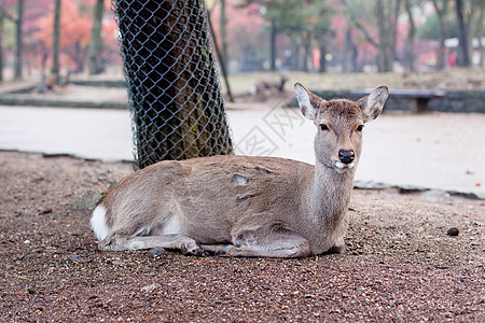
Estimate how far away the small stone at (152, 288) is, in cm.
307.8
